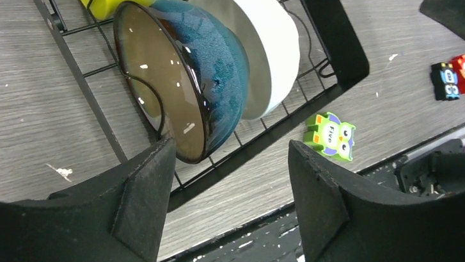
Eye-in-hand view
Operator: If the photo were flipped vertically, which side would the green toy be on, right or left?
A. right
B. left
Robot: A
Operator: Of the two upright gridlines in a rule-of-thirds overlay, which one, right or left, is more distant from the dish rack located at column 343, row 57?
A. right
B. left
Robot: B
